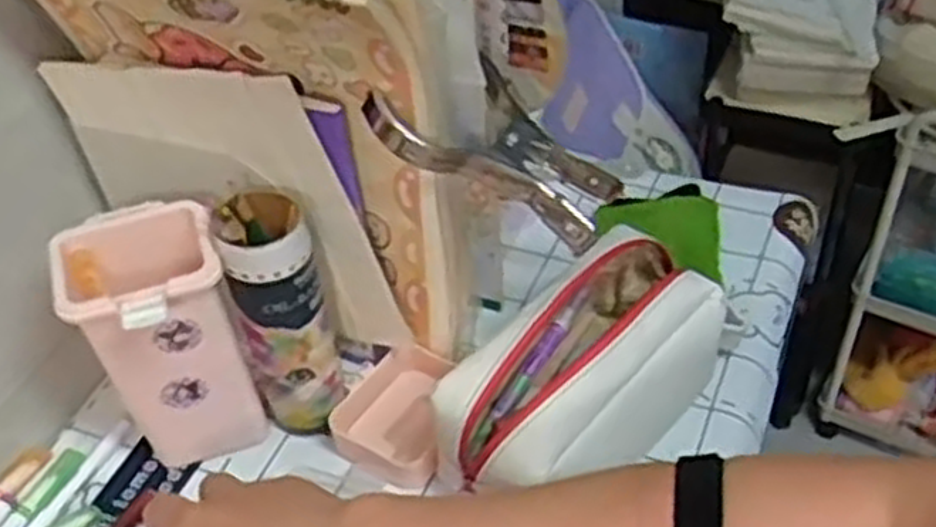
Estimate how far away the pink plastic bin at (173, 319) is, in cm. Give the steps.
Edge pixels: (115, 211), (188, 467)
Actual span ~ 14.9 cm
Span in the image = sqrt((188 - 115)**2 + (467 - 211)**2) = 266 px
Focal length ~ 1010 px
Depth = focal length * actual span / span in the image = 1010 * 14.9 / 266 = 56.6 cm
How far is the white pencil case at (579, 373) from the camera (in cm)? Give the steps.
Edge pixels: (462, 487), (698, 273)
Actual span ~ 19.0 cm
Span in the image = sqrt((698 - 462)**2 + (487 - 273)**2) = 319 px
Depth = focal length * actual span / span in the image = 1010 * 19.0 / 319 = 60.2 cm
